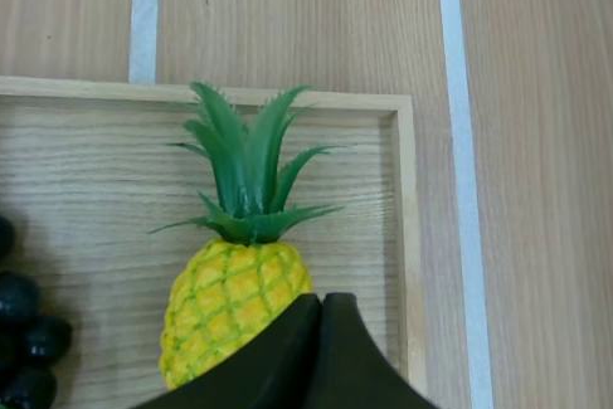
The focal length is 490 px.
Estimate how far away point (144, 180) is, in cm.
22.2
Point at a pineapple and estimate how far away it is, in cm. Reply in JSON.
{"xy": [239, 282], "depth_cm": 17.3}
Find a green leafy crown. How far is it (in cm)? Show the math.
Position in the image: (249, 213)
Opposite edges: (252, 243), (258, 114)
Size in pixels = sqrt((258 - 252)^2 + (243 - 114)^2) = 129 px
Actual size ≈ 5.0 cm
Distance = focal length * actual size / size in pixels = 490 * 5.0 / 129 = 19.0 cm
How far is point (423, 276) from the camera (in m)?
0.253
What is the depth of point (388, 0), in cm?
27.5
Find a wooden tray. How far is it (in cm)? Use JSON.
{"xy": [77, 161], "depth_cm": 21.7}
